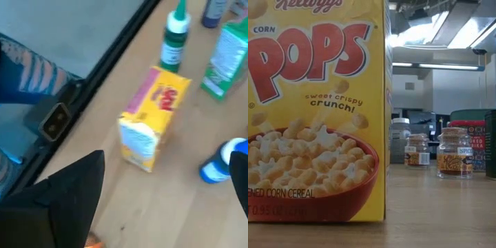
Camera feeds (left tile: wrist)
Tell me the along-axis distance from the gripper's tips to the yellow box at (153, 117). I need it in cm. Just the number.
8.5
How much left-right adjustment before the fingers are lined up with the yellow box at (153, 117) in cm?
left 0.7
